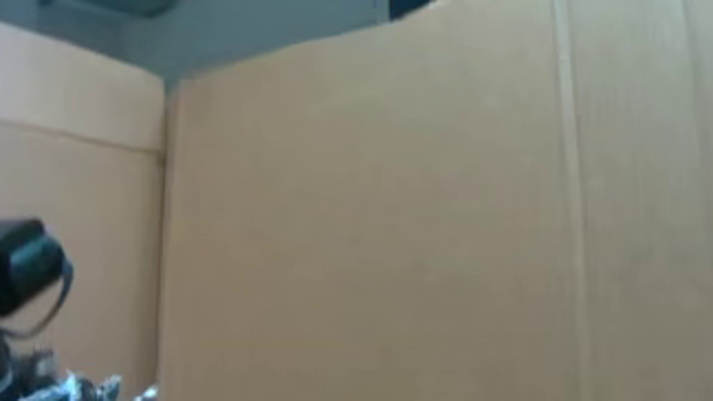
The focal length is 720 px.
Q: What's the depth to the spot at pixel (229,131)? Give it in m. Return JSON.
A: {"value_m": 1.088}
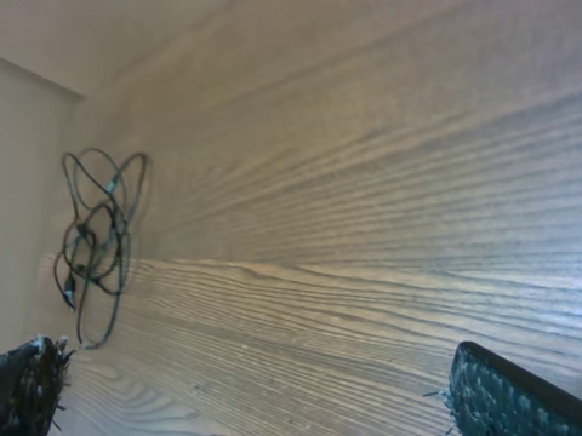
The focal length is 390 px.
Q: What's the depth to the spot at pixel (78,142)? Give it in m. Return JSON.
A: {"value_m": 0.868}
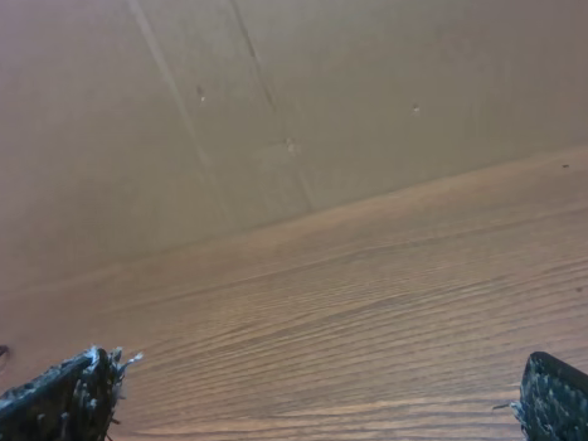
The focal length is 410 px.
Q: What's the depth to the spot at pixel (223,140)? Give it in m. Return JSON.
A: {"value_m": 0.644}
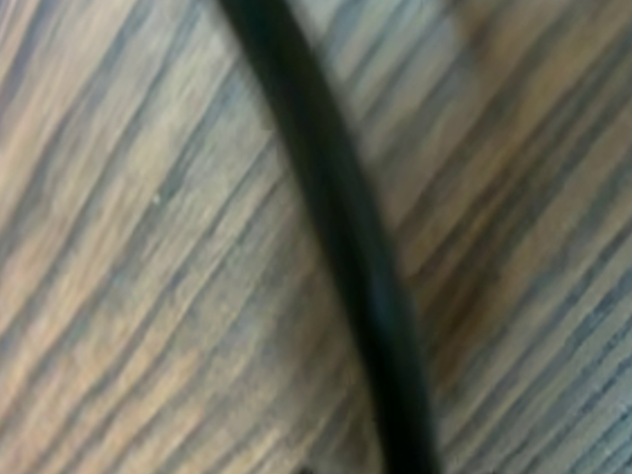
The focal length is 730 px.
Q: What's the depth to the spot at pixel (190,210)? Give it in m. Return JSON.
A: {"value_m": 0.116}
